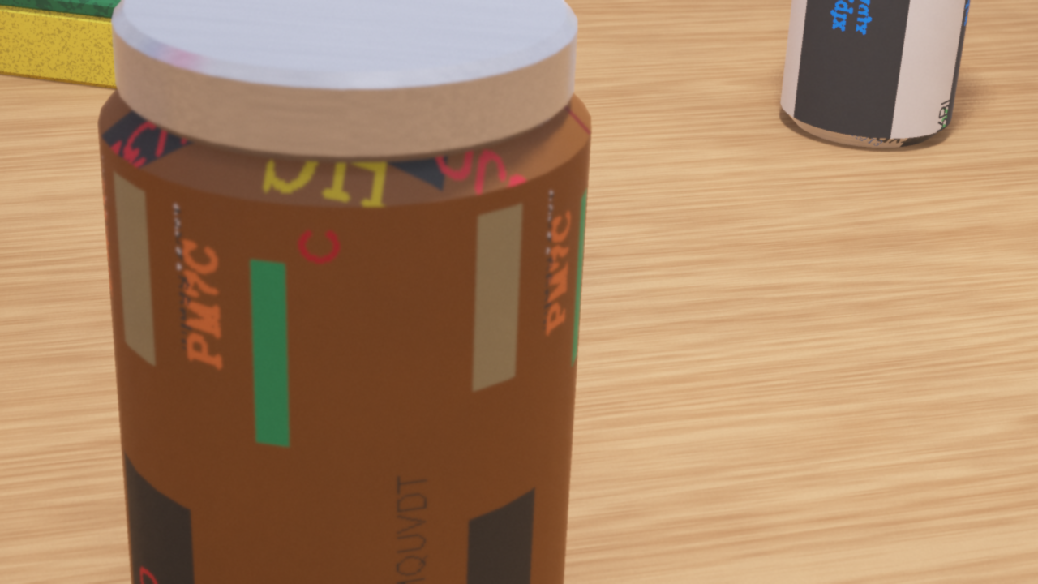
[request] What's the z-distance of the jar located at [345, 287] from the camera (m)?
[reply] 0.266
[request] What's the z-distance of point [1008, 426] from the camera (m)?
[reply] 0.449
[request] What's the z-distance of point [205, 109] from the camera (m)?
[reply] 0.261
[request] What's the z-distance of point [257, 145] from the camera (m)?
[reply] 0.260
